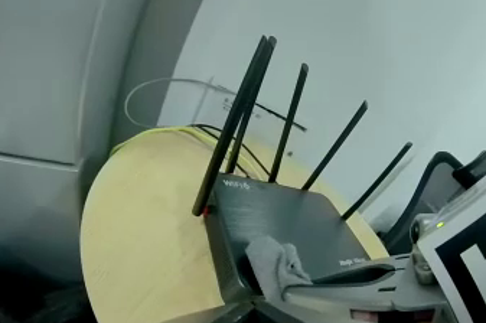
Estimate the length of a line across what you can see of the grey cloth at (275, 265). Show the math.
Real span: about 4.4 cm
Edge pixels: (255, 275), (297, 255)
Span in pixels = sqrt((297 - 255)^2 + (275 - 255)^2) = 47 px
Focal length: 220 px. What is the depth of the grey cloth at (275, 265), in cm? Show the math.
Distance = focal length * real span / span in pixels = 220 * 4.4 / 47 = 20.6 cm
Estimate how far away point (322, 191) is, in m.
0.56
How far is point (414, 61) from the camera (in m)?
0.54
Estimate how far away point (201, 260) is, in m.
0.23
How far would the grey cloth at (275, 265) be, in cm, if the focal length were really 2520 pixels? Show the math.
Distance = focal length * real span / span in pixels = 2520 * 4.4 / 47 = 235.9 cm
